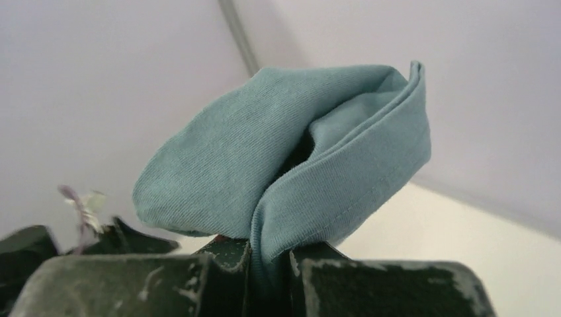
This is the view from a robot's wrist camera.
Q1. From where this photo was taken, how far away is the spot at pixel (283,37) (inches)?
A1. 27.9 inches

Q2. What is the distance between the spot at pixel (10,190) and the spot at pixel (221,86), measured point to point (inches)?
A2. 22.1 inches

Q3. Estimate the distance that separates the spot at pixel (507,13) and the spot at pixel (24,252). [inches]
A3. 28.1 inches

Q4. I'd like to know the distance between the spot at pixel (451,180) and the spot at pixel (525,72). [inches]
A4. 11.1 inches

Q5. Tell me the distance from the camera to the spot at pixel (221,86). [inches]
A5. 34.3 inches

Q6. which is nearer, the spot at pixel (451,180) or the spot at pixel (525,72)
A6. The spot at pixel (525,72)

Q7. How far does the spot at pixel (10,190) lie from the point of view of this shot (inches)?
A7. 24.1 inches

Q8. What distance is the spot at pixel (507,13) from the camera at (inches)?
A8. 14.6 inches

